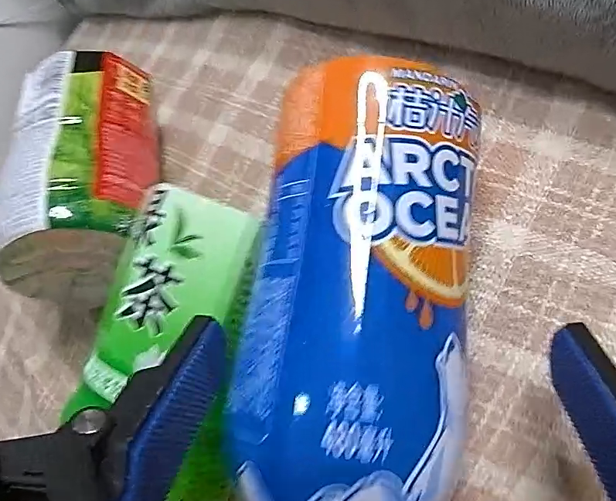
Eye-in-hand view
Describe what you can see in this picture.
A blue and orange Arctic Ocean mandarin drink, a green tea carton and a can with a green and red label lie on a checked fabric surface, with the gripper's blue-padded fingers at the edges.
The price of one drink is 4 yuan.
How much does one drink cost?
4 yuan
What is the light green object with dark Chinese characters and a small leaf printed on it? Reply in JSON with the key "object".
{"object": "green tea carton"}
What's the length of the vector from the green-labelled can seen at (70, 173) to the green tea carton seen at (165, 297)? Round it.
approximately 0.07 m
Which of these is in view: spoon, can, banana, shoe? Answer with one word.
Can
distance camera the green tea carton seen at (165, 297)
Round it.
approximately 0.13 m
